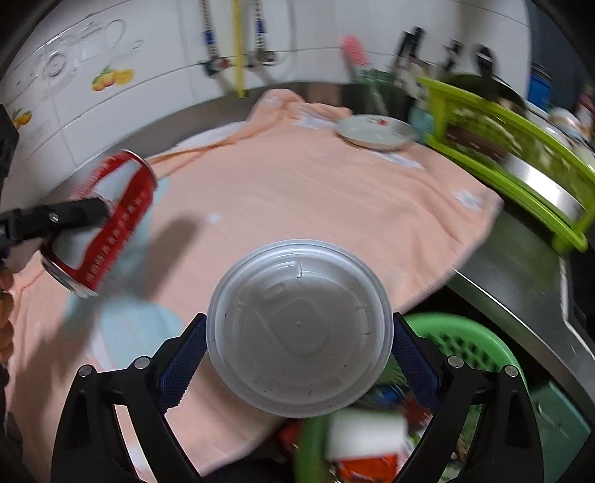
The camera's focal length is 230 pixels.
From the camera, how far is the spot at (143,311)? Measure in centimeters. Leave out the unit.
20
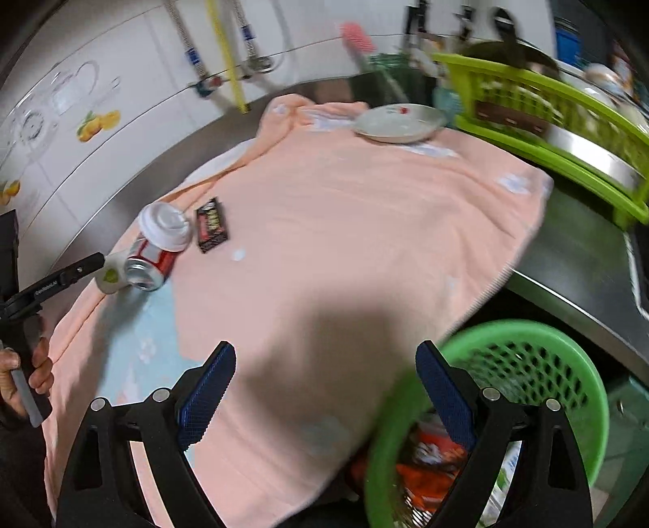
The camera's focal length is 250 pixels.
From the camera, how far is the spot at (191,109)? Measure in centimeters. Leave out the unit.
40
